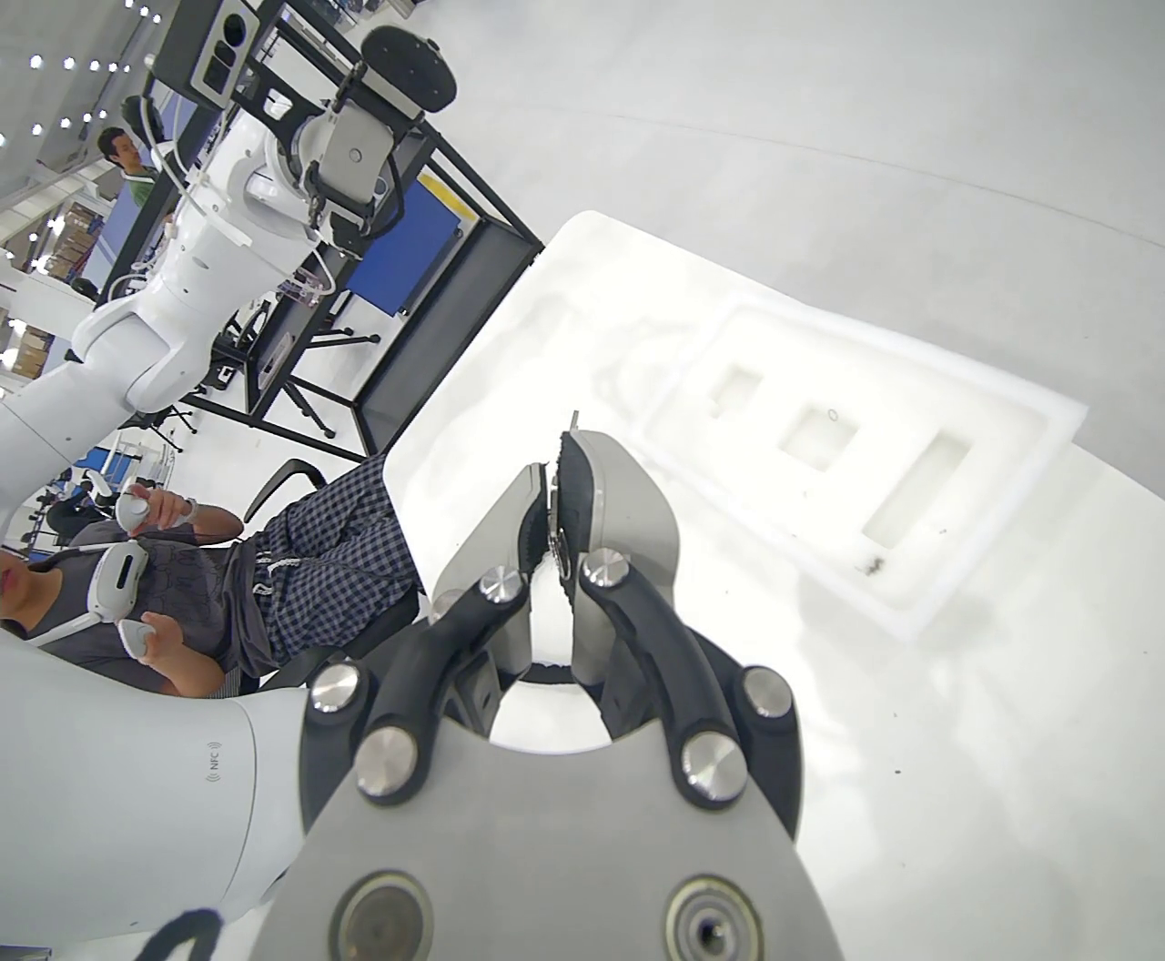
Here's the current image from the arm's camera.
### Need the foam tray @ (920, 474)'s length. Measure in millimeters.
307

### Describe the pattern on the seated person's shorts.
The shorts have a dark and light checkered pattern.

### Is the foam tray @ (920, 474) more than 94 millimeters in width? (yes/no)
Yes.

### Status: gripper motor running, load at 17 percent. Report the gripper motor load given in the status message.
17 percent

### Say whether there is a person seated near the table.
Yes, a person is seated beside the table.

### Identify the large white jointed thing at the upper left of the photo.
It is a robot arm.

